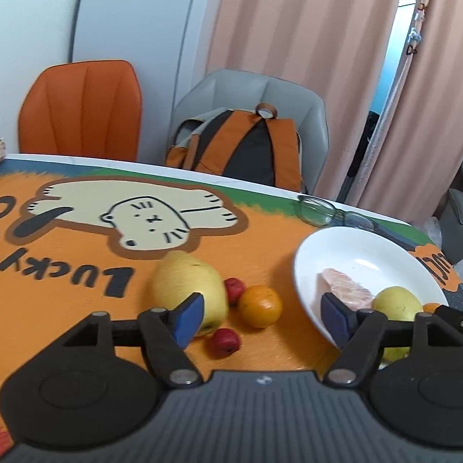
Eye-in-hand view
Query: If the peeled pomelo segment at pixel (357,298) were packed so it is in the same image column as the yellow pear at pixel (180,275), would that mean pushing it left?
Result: yes
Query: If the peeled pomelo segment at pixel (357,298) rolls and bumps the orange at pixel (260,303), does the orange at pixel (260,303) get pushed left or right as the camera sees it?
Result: left
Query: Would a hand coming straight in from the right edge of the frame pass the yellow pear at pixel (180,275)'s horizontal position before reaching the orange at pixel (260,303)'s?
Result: no
